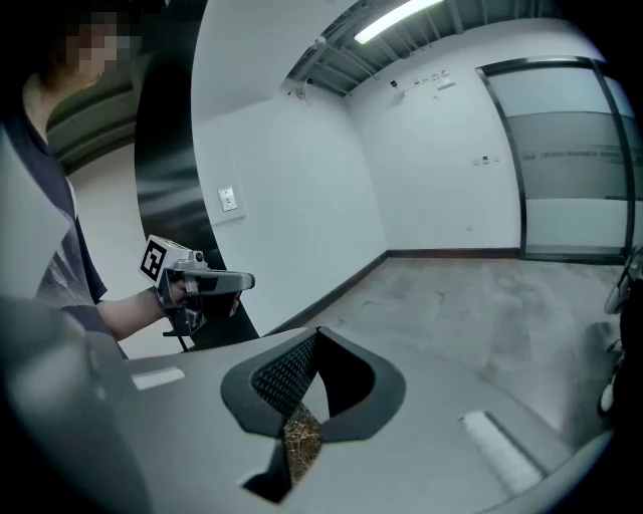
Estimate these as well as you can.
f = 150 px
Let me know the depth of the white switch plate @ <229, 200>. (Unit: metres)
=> 1.21 m
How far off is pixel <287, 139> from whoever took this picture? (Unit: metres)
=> 1.54 m
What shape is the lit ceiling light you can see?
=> A long, narrow strip
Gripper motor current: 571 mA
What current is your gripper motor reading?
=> My gripper motor current reads 571 mA.
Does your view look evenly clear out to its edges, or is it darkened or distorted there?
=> Dark corners and fisheye distortion
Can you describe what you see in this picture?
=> A wide-angle view of a mostly bare room with white walls, where a person on the left holds a device with a black-and-white marker on it, and a black gripper holds a brownish patterned object over a pale surface.
